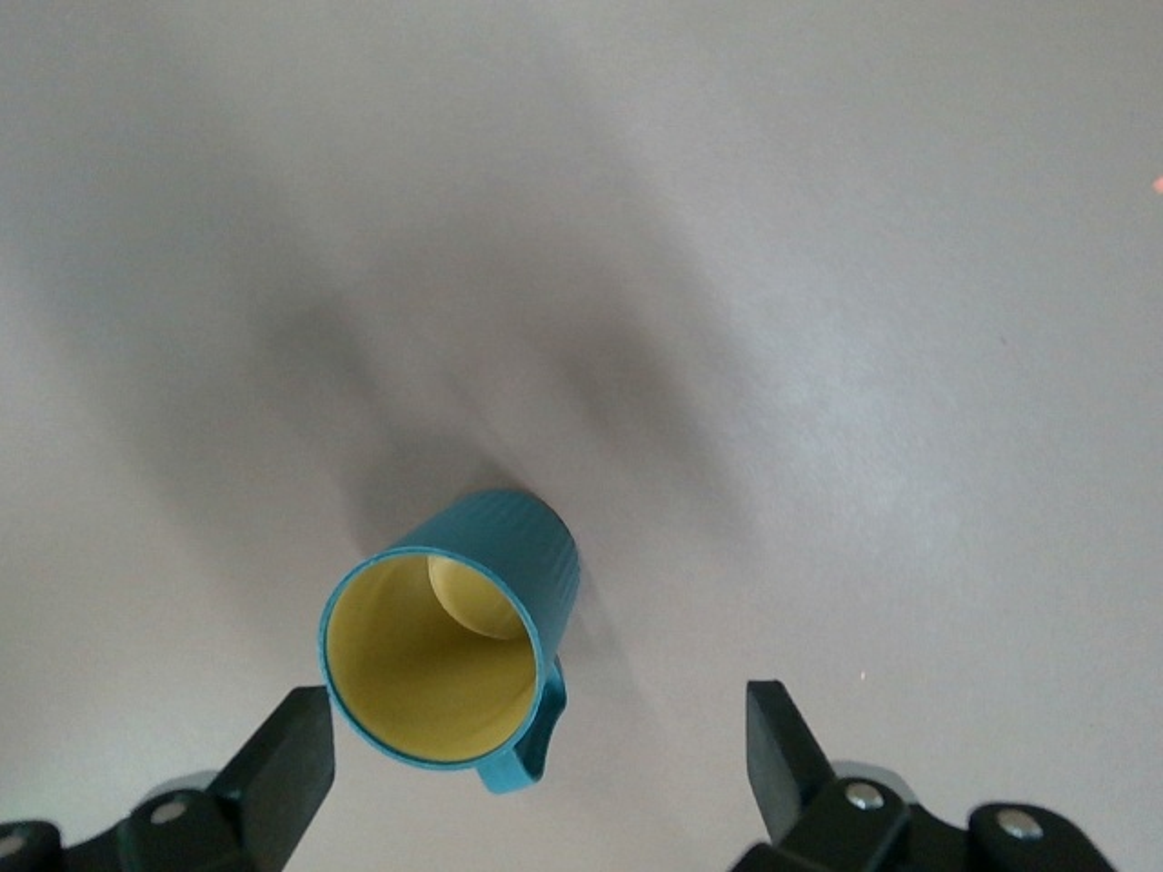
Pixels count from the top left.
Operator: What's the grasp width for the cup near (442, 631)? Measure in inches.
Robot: The cup near (442, 631): about 3.3 inches.
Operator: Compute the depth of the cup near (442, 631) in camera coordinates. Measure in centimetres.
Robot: The depth is 31.6 centimetres.
